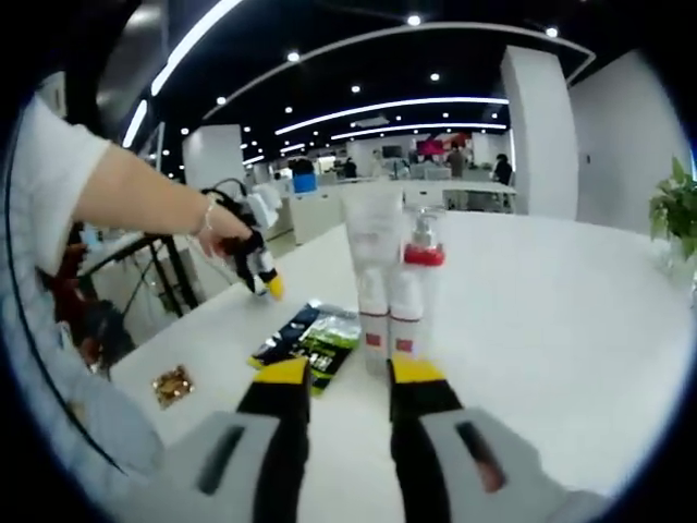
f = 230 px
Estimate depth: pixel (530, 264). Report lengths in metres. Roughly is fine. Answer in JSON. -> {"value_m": 0.42}
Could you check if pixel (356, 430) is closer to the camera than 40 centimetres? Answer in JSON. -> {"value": true}
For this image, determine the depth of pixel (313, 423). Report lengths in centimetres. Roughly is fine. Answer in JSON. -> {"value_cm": 18}
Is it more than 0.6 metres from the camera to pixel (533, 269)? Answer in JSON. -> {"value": false}
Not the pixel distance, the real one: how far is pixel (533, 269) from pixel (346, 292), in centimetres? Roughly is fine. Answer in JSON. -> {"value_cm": 42}
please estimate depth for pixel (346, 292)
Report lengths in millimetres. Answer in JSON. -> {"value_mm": 444}
